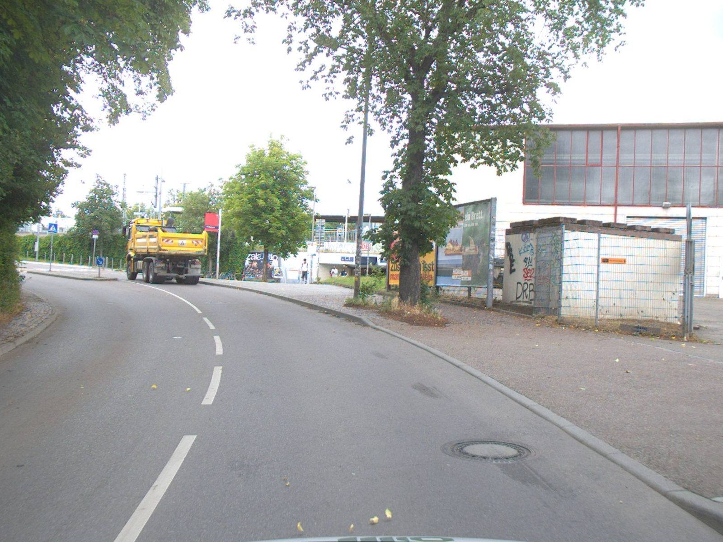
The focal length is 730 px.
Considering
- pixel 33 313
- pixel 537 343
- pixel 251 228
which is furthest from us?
pixel 251 228

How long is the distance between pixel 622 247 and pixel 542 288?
254cm

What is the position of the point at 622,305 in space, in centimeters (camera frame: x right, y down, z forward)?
(751, 93, 2106)

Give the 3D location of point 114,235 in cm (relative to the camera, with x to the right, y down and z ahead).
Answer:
(-2643, -365, 7771)

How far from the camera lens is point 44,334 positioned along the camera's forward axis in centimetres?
1602

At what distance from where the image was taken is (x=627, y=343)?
49.0ft

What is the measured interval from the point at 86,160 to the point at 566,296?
14.4 meters

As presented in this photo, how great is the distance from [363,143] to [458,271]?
17.0 ft

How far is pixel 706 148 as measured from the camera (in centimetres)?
3879

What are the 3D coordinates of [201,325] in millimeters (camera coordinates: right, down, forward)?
(-3904, 1263, 17811)

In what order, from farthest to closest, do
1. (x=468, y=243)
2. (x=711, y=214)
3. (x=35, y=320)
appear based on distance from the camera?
(x=711, y=214)
(x=468, y=243)
(x=35, y=320)

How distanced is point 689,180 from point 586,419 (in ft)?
117

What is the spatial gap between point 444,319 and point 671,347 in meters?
5.64

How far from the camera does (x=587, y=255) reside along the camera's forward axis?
2066cm

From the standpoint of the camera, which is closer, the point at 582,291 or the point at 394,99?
the point at 394,99

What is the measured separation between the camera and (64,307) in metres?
23.5

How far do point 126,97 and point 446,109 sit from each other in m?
13.7

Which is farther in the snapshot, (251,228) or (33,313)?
(251,228)

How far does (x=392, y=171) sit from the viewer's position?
20399 millimetres

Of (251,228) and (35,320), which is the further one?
(251,228)

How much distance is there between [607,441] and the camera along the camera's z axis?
6.40m

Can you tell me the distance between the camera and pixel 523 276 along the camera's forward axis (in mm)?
22231

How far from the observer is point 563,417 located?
735 cm
